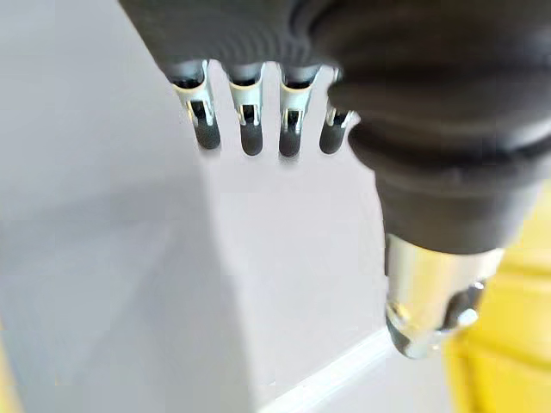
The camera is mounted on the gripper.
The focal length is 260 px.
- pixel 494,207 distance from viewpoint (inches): 3.2
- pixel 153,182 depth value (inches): 21.3
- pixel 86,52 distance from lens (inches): 19.9
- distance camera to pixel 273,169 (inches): 25.9
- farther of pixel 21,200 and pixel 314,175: pixel 314,175
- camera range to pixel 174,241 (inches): 21.7
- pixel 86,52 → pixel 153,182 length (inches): 10.9
